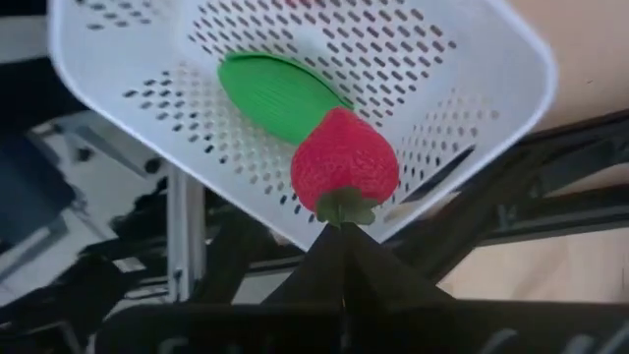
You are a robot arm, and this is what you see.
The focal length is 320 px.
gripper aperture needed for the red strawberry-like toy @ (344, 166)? 0.035m.
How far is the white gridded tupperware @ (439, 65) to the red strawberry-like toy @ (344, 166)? 0.122m.
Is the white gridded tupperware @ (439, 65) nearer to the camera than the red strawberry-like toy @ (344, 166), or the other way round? The red strawberry-like toy.
